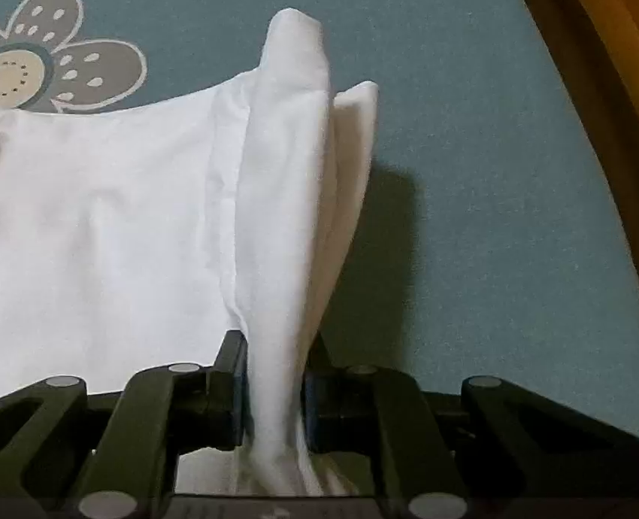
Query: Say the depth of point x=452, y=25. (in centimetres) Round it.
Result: About 32 cm.
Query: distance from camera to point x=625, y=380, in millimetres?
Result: About 245 mm.
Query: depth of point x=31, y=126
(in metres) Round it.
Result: About 0.21 m.
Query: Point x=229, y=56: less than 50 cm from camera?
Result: Yes.
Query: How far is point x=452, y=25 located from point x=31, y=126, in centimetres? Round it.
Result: About 25 cm.
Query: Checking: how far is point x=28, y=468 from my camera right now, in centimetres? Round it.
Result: About 7 cm.
